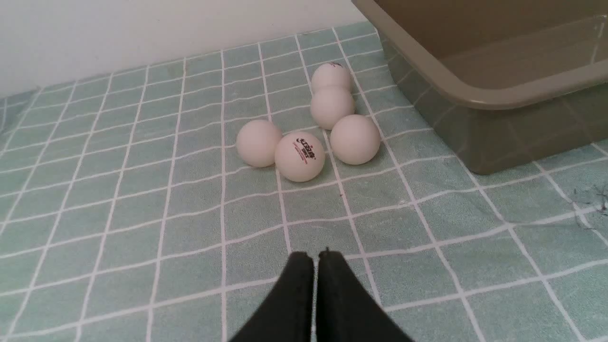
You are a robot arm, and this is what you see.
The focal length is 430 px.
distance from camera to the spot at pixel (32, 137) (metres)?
0.449 m
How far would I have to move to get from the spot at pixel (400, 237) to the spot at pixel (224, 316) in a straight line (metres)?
0.124 m
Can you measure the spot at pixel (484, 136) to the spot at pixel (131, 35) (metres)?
0.423 m
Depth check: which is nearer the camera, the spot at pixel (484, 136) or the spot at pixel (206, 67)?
the spot at pixel (484, 136)
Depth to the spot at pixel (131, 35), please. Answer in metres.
0.513 m
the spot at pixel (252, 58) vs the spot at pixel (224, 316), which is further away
the spot at pixel (252, 58)
